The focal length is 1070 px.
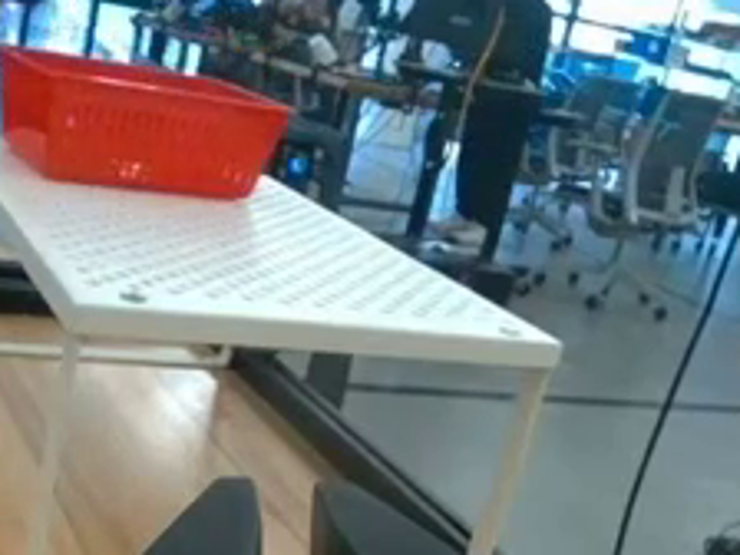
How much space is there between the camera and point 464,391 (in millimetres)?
3696

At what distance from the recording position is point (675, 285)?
463.7cm

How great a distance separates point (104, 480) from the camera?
0.54 meters

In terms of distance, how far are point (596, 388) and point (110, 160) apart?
346.1 cm

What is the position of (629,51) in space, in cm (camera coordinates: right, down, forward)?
(101.7, -90.3, 457.4)

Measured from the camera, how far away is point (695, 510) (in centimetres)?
320.8

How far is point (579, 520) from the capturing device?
2.91 m

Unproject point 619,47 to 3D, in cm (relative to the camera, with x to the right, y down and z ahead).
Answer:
(98.0, -92.0, 458.4)

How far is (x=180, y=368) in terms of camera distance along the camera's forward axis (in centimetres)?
73.7

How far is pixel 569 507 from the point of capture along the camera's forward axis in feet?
9.74

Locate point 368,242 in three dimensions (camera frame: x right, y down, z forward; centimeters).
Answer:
(-0.3, -1.8, 59.6)

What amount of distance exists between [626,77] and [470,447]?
6.469ft

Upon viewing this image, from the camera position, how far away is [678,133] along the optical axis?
429.0 centimetres

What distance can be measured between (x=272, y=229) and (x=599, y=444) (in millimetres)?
3112

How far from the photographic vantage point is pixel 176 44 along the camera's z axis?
159.75 inches
